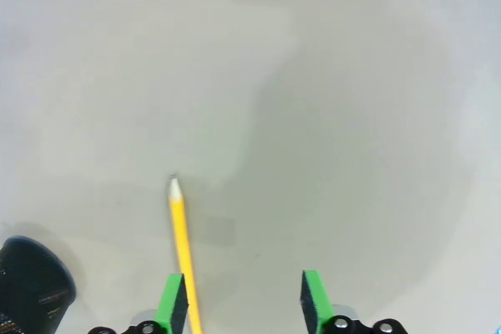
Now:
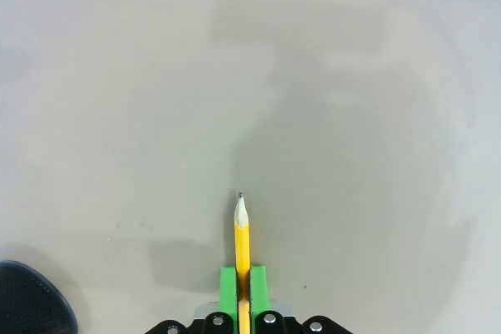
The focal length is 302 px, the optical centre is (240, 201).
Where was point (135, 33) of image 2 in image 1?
[107, 55]
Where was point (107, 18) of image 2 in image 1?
[85, 43]
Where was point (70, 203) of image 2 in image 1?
[67, 189]
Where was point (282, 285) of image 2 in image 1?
[237, 254]
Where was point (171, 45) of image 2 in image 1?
[135, 64]
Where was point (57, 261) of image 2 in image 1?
[58, 235]
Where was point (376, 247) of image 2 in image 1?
[318, 225]
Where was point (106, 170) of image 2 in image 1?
[92, 163]
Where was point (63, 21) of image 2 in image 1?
[51, 46]
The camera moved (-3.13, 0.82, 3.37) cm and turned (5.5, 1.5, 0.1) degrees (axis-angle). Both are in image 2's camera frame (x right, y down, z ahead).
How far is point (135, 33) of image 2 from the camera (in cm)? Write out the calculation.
Same point in image 1: (107, 55)
Lens distortion: too large to triangulate
Estimated depth ≈ 11.7 cm
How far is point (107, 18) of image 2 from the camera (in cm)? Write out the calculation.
Same point in image 1: (85, 43)
Lens distortion: too large to triangulate
Estimated depth ≈ 11.3 cm
